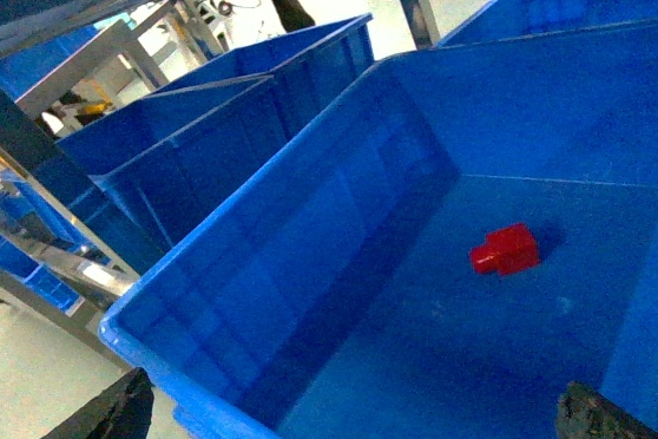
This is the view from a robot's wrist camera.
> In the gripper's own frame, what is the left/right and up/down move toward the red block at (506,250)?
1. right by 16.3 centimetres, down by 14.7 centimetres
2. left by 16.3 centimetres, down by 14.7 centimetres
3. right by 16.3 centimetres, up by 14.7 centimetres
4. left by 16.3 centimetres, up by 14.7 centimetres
1
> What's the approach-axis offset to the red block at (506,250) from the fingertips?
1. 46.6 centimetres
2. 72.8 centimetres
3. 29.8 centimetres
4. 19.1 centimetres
3
